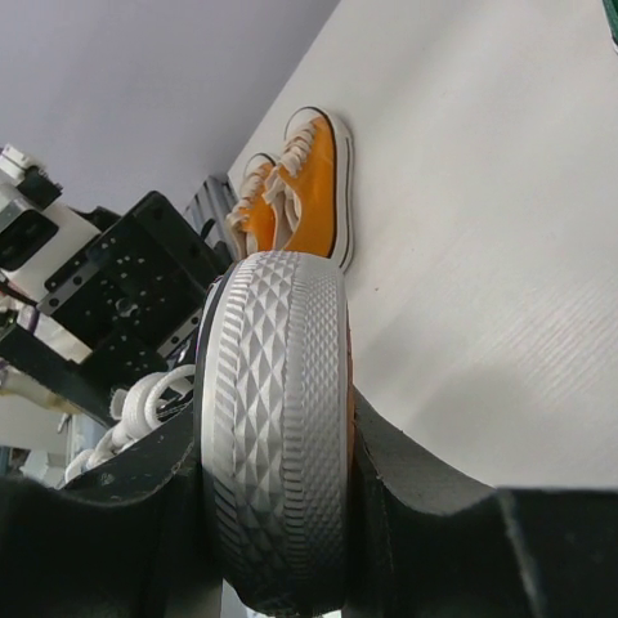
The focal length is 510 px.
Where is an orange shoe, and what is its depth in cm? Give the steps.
Pixel: (309, 186)
Edge pixels: (267, 188), (350, 188)
Size in the image = 350 - 267 = 83 px
Actual size ≈ 9.0 cm
Depth = focal length * actual size / size in the image = 510 * 9.0 / 83 = 55.3 cm
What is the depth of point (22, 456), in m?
3.31
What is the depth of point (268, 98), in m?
0.85
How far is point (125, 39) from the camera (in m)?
0.74
